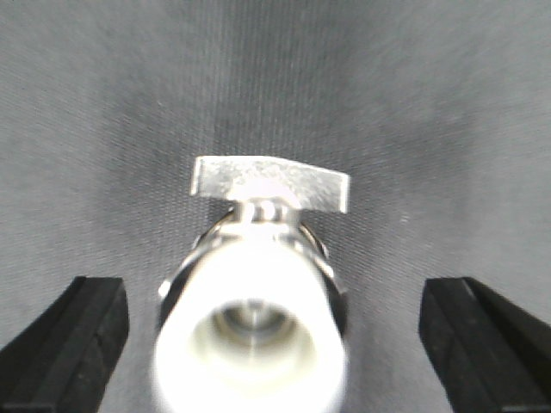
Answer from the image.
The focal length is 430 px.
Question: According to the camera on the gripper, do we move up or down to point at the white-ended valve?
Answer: down

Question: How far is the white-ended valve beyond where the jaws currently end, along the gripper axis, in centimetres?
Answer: about 0.8 cm

